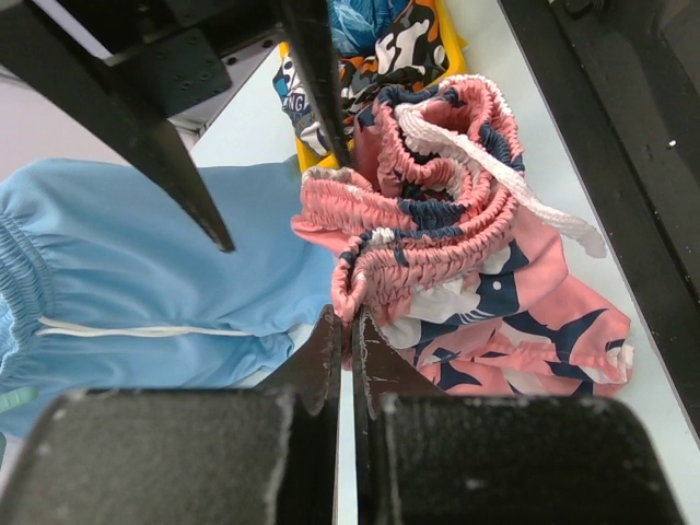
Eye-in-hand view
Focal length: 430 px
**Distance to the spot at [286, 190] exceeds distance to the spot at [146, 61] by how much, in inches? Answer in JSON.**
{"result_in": 15}

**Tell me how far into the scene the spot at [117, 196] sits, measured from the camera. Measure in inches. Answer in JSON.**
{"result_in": 16}

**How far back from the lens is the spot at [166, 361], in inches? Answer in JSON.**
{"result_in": 24}

